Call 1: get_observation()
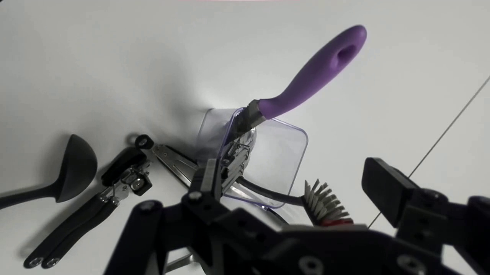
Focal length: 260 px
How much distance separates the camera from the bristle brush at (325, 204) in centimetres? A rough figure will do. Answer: 27 centimetres
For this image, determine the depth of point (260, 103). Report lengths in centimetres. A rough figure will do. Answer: 28 centimetres
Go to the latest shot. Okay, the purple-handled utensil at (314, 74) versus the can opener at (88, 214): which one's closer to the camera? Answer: the purple-handled utensil
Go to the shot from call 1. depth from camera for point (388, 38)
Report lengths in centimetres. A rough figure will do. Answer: 55 centimetres
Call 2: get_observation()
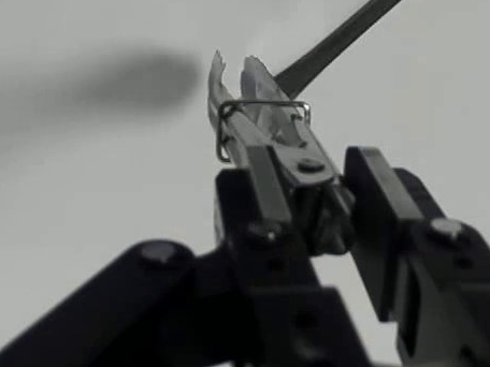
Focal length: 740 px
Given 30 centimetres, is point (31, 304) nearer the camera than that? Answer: no
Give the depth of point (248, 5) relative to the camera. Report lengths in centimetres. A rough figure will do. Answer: 36 centimetres
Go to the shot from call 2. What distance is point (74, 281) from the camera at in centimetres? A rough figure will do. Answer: 43 centimetres
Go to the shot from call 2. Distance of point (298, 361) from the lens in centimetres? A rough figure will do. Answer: 9 centimetres
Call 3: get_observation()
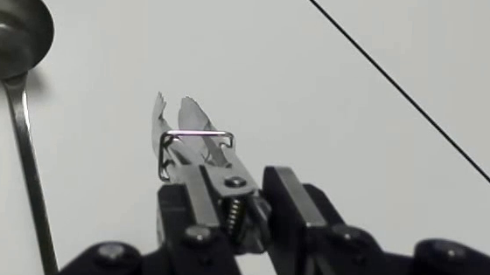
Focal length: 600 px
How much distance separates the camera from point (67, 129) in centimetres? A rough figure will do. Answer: 42 centimetres
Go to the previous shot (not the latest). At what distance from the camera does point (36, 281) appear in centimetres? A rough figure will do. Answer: 42 centimetres
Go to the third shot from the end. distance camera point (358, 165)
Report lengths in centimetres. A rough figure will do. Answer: 57 centimetres
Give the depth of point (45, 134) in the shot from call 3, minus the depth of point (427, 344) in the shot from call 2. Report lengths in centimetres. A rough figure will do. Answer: 29 centimetres
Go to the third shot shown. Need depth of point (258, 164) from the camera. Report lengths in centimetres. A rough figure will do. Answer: 49 centimetres
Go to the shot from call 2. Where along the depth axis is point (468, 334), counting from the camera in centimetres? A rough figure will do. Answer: 10 centimetres
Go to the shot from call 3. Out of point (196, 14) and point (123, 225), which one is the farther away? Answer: point (196, 14)
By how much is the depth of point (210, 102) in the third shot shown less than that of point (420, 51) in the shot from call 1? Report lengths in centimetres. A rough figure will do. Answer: 9 centimetres
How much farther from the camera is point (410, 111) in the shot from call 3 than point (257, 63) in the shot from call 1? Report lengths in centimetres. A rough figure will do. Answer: 12 centimetres
